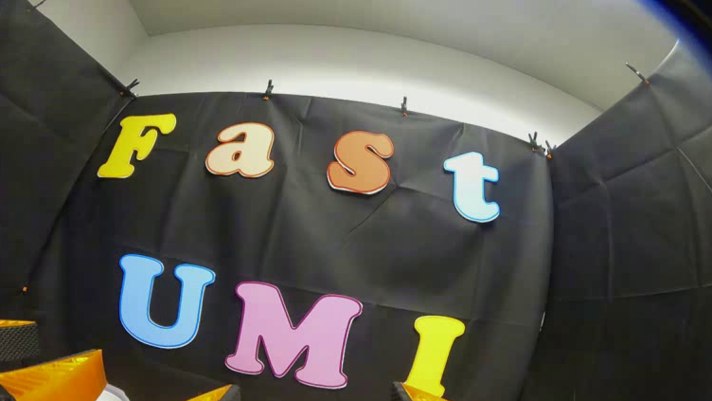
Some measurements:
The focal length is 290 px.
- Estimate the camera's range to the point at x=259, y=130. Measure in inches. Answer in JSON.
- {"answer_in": 32.5}
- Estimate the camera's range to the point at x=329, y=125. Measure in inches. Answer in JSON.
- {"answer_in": 34.1}
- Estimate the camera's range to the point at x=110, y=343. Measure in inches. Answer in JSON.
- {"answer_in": 21.1}
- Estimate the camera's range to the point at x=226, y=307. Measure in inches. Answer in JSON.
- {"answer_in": 25.5}
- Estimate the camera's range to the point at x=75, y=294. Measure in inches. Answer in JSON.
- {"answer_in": 21.5}
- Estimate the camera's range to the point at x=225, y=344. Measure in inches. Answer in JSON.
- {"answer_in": 24.2}
